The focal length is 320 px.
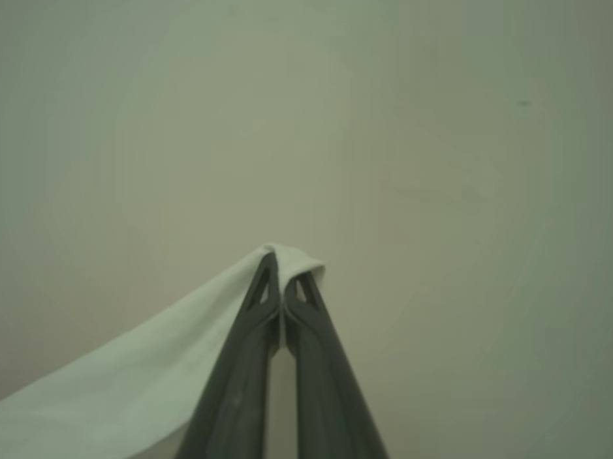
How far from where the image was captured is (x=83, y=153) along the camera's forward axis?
0.338 meters

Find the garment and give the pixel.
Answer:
(138, 379)

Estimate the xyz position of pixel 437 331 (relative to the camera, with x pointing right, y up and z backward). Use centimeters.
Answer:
(12.6, -9.9, -30.2)

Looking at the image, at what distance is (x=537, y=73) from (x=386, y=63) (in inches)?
5.64

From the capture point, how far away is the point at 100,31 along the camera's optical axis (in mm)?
343

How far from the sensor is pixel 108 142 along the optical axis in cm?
34.0

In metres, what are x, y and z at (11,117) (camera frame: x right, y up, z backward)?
(-0.331, 0.128, -0.341)

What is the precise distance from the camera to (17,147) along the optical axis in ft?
1.115

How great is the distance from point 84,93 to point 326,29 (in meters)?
0.267

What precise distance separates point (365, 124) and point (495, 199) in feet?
0.462

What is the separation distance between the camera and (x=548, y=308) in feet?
0.954

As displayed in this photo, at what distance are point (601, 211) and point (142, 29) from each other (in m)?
0.488

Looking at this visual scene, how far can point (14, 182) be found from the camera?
0.338m

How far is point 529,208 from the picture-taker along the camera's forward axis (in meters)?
0.296

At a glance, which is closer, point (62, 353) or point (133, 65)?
point (62, 353)

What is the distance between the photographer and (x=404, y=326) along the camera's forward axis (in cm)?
30.6
